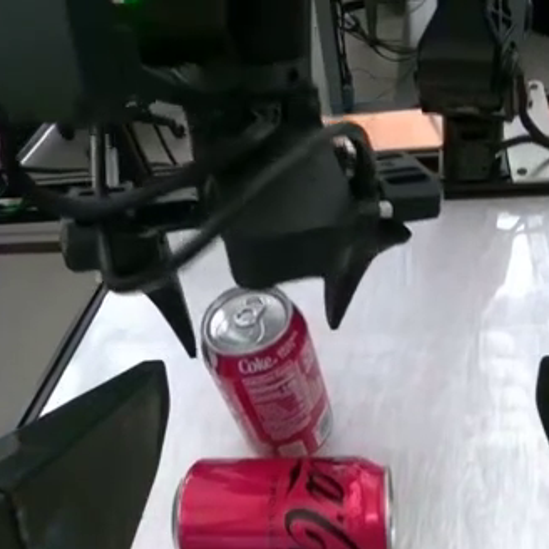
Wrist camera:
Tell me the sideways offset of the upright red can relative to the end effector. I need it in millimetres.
31 mm left.

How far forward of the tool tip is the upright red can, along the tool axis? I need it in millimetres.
171 mm.

